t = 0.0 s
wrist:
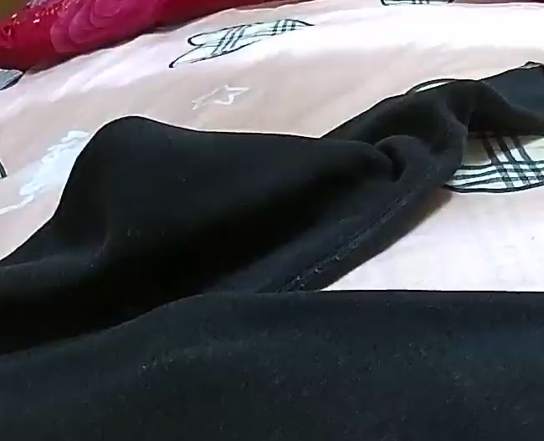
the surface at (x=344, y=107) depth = 19.1 in
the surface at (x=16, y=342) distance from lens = 11.1 in
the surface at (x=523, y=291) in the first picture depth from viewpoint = 9.0 in
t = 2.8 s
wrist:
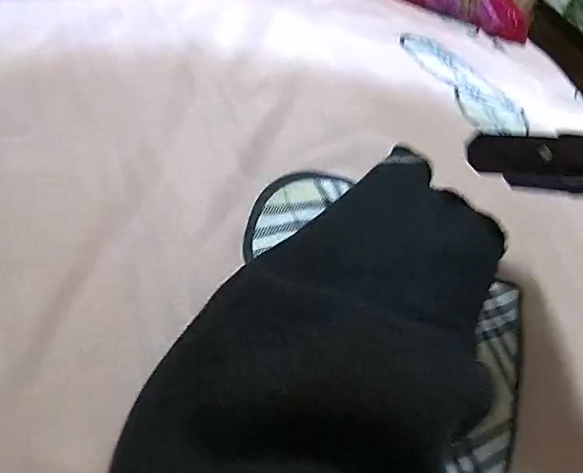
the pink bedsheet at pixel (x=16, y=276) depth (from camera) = 8.4 in
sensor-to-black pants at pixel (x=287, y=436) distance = 7.5 in
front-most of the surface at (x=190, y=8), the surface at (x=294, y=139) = The surface at (x=294, y=139)
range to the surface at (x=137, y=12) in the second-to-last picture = 35.8 in
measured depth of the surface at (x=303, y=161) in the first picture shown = 12.5 in
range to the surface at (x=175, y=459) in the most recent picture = 6.8 in
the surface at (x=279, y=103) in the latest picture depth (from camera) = 16.1 in
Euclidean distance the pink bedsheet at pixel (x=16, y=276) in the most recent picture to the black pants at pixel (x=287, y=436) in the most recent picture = 5.9 in
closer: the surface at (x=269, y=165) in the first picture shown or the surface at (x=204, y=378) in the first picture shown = The surface at (x=204, y=378) in the first picture shown
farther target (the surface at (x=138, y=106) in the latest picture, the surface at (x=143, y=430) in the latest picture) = The surface at (x=138, y=106) in the latest picture
